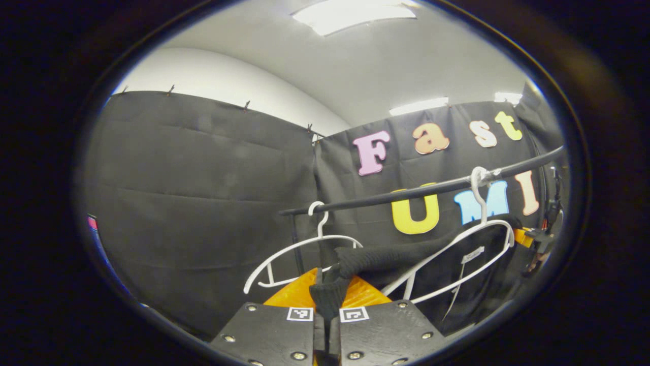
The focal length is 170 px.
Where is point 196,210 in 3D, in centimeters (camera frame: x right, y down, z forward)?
(-57.9, 12.9, 56.2)

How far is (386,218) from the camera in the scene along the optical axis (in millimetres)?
902

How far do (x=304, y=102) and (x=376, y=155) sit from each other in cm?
159.0

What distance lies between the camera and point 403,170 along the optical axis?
0.96 m

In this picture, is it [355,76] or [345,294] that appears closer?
[345,294]

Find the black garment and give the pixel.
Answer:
[386, 254]

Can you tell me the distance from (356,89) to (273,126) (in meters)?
1.89

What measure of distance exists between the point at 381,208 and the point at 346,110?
2548mm

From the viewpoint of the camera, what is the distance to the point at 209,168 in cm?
67.3

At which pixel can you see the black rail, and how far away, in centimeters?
(421, 191), 22.6 centimeters

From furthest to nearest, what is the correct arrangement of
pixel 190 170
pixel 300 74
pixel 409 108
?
1. pixel 409 108
2. pixel 300 74
3. pixel 190 170

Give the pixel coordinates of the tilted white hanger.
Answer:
(501, 222)

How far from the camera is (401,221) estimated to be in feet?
2.76

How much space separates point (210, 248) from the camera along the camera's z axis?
55.2 cm

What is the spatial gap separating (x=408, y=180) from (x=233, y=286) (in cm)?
120.3

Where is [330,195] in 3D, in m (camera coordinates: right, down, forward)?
(0.044, 0.087, 1.196)

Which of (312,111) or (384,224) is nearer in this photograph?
(384,224)

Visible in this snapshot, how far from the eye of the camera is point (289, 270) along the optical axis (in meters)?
0.81

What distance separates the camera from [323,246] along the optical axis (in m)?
1.01

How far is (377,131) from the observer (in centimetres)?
112.9
